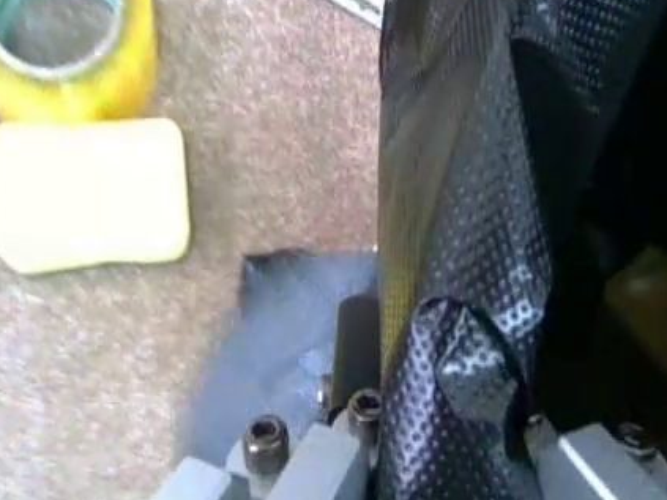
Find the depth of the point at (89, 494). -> 13.0 inches
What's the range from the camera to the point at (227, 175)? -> 15.8 inches
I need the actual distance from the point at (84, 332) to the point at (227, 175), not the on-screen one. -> 5.1 inches
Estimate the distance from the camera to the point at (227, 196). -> 15.6 inches
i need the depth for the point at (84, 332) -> 13.9 inches
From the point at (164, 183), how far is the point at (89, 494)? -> 6.3 inches
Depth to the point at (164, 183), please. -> 14.1 inches
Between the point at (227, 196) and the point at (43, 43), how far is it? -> 6.2 inches
